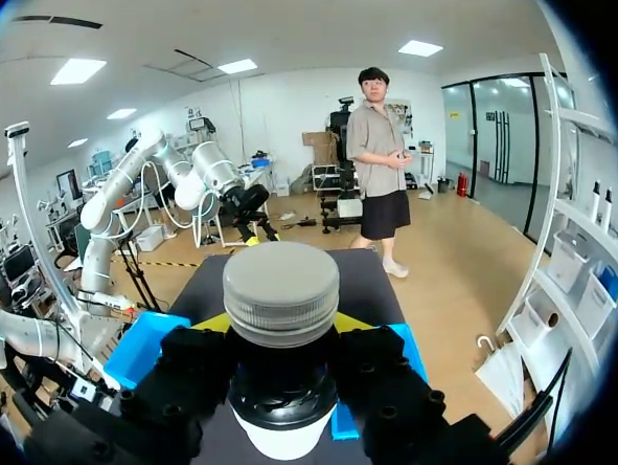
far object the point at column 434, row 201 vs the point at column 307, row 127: point at column 307, row 127
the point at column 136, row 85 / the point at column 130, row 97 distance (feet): 2.0
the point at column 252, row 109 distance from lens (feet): 12.6
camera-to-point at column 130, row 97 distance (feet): 8.0
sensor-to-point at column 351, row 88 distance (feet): 12.1
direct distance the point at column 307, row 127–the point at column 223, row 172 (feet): 13.0
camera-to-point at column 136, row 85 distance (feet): 6.8
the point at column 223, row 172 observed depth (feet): 1.8
